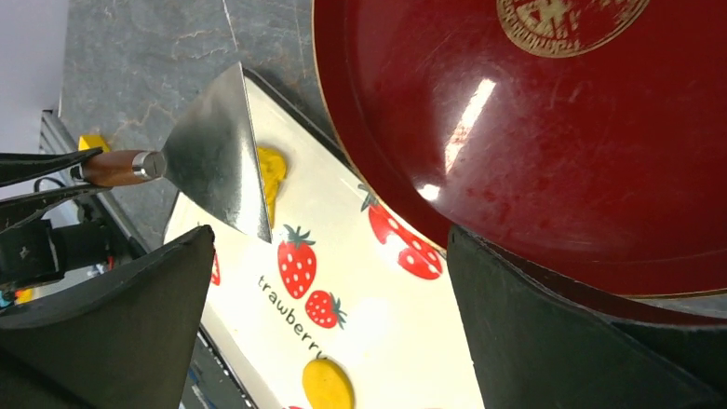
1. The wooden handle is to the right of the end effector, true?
No.
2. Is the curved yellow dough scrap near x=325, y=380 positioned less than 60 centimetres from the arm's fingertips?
Yes.
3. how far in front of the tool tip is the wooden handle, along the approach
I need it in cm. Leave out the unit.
9.9
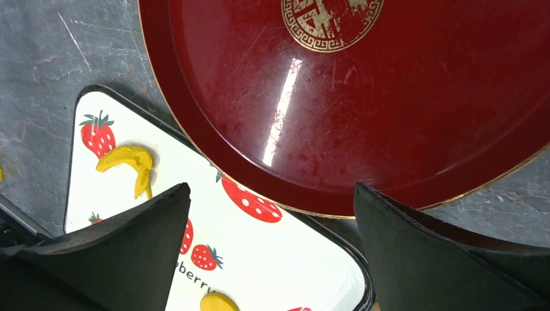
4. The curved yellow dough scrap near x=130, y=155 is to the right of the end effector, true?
No.
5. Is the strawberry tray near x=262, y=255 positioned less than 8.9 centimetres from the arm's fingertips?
No.
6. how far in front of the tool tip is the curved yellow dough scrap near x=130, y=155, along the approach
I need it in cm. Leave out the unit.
10.5
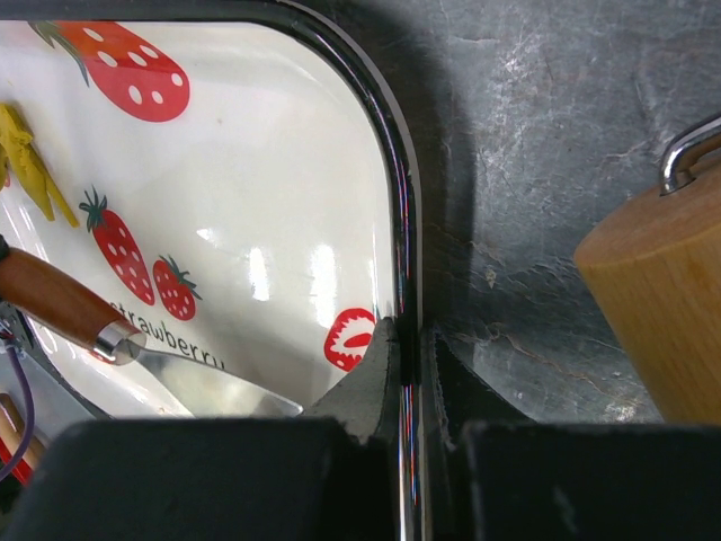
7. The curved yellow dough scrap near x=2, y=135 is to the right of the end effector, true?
No.
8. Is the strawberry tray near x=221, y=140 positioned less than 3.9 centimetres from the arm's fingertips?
No.
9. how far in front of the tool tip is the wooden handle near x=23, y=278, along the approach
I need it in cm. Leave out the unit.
6.2
